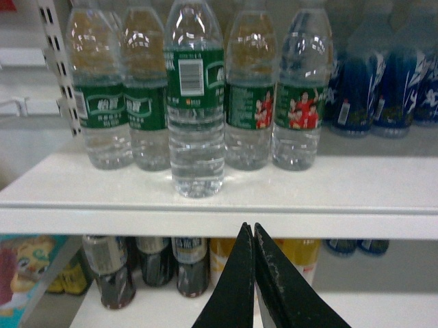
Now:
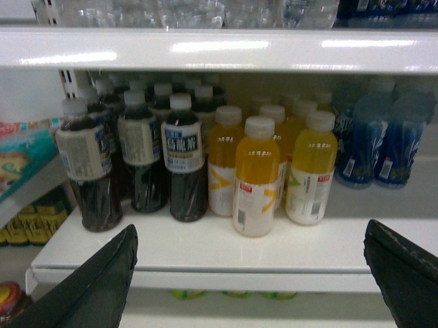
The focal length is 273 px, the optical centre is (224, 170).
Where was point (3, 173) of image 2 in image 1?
[35, 261]
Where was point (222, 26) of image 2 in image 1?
hidden
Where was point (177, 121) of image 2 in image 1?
hidden
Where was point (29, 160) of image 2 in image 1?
[54, 243]
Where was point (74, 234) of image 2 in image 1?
[95, 311]
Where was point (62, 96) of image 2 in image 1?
hidden
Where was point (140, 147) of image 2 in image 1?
[152, 239]
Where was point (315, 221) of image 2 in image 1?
hidden
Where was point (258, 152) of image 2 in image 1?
hidden
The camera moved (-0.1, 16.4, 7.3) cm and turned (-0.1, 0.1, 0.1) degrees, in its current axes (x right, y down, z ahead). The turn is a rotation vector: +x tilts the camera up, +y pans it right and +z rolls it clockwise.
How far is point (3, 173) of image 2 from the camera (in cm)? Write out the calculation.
Match in image 1: (35, 261)
Lens distortion: small
Corrected for the turn = (35, 261) rotated by (0.1, -0.1, -0.1) degrees = (35, 261)
Shift in y = 261 - 173 = 88 px
Pixels from centre = 261 - 170 = 91 px
Depth = (focal length * move down - pixels from centre * move ahead) / shift = (273 * 16.4 - 91 * 7.3) / 88 = (4477.2 - 664.3) / 88 = 3812.9 / 88 = 43.3 cm
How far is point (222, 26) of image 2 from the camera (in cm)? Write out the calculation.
Match in image 1: hidden, so can't triangulate
Estimated depth ≈ 31.8 cm
